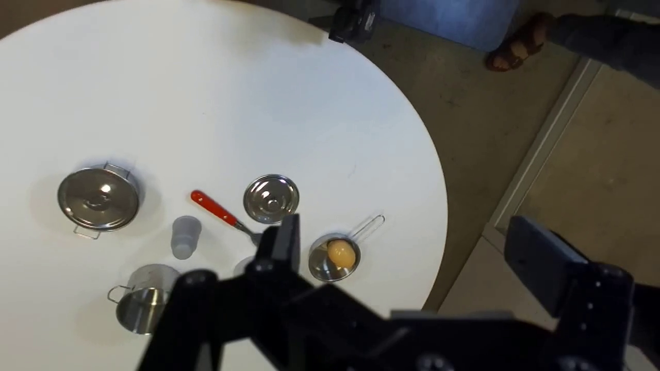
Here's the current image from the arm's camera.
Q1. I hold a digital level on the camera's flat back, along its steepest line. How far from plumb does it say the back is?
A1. Approx. 62°.

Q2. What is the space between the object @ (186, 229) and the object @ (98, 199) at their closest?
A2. Approx. 6.1 cm.

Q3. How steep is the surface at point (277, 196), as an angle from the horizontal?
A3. Approx. 9°.

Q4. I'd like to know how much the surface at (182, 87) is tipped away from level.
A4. Approx. 0°.

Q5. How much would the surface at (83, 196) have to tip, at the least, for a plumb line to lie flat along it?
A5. Approx. 86°.

